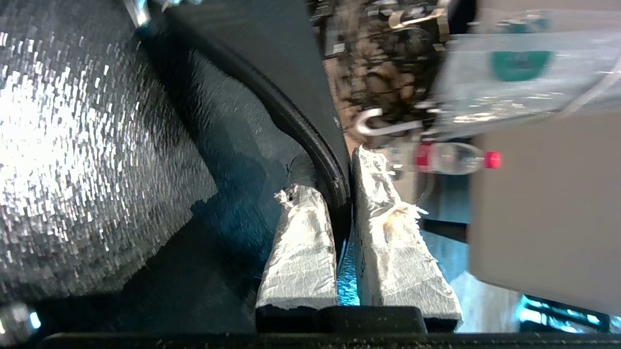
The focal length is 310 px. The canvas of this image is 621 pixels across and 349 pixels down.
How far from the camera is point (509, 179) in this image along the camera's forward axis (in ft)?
2.332

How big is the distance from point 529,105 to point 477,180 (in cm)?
28.0

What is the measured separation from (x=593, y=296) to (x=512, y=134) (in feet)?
1.202

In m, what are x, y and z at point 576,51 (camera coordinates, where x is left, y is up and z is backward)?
(-0.428, 0.204, -0.504)

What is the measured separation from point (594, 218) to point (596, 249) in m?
0.062

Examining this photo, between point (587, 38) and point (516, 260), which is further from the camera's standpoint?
point (516, 260)

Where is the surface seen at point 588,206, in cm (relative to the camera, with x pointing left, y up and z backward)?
(-56.0, -6.0, -63.0)

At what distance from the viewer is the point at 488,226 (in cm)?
76.0

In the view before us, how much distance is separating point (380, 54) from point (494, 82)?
0.254 metres

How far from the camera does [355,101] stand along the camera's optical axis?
68.9cm

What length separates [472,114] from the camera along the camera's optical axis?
53.2cm

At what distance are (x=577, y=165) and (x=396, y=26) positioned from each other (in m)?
0.479

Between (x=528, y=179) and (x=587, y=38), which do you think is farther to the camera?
(x=528, y=179)

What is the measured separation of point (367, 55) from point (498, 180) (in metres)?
0.418

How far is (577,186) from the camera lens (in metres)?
0.634

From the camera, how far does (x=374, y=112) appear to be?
715 millimetres

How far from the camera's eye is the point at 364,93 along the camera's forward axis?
2.324 ft

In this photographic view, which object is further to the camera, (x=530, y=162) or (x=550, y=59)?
(x=530, y=162)

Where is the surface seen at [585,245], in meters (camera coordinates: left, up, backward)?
(-0.555, -0.138, -0.631)

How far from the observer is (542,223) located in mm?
678

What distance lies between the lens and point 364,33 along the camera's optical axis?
25.27 inches
